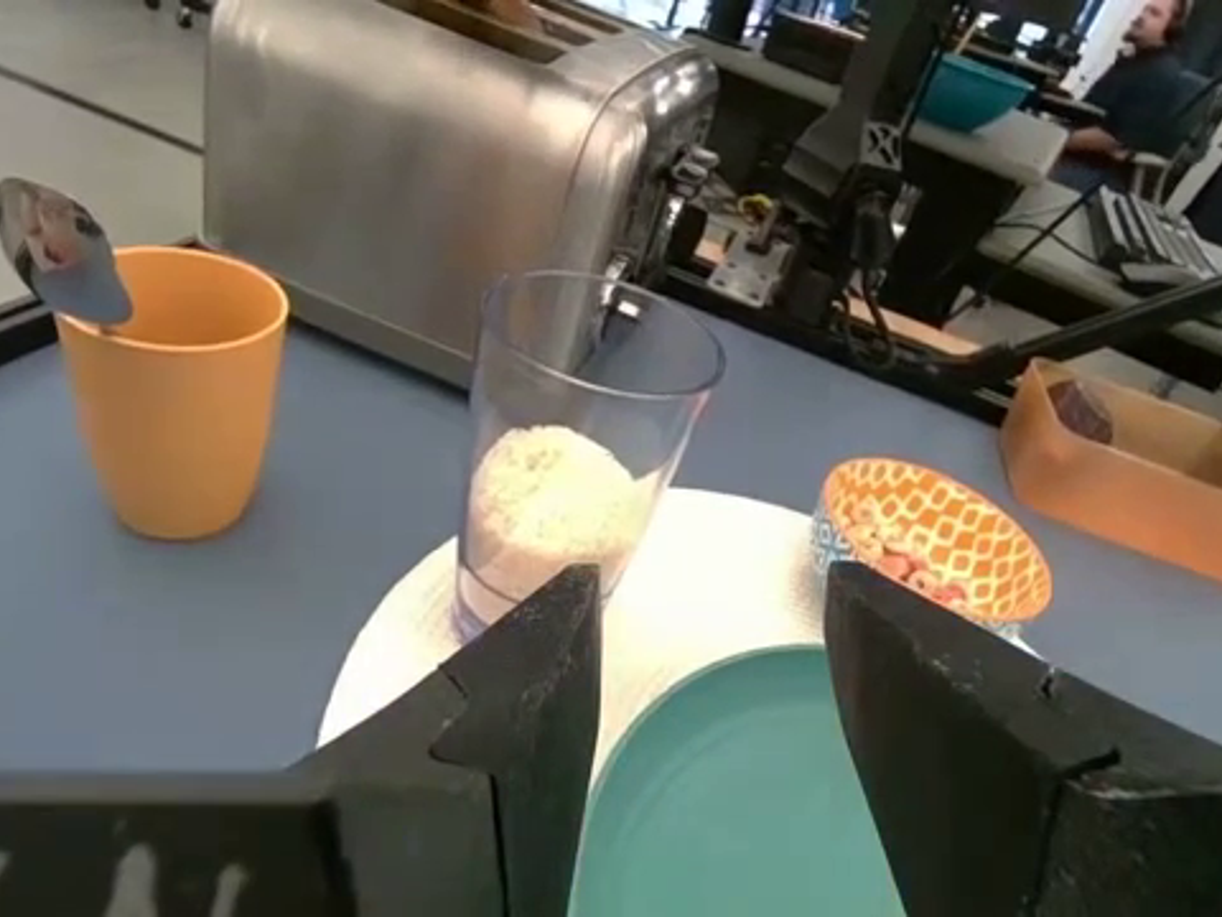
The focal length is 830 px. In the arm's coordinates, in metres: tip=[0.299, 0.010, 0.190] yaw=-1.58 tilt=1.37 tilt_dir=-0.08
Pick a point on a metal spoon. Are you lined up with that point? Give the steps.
Metal spoon: pixel (52, 235)
Going straight down, the gripper lands: below the picture
Gap right in the picture ≈ -0.175 m
Gap up in the picture ≈ 0.158 m
Picture right, in the arm's axes = (cos(yaw), sin(yaw)) = (cos(-1.58), sin(-1.58)) = (-0.009, -1.000)
Picture up, in the arm's axes = (-sin(yaw), cos(yaw)) = (1.000, -0.009)
Move = gap right · picture right + gap up · picture up = -0.175 · (-0.009, -1.000) + 0.158 · (1.000, -0.009) = (0.160, 0.174) m
Goal = tip + move = (0.299, 0.010) + (0.160, 0.174) = (0.459, 0.184) m
Length of the move = √(0.160² + 0.174²) = 0.236 m
Lined up (within 0.02 m)? 0.236 ≥ 0.02, so no
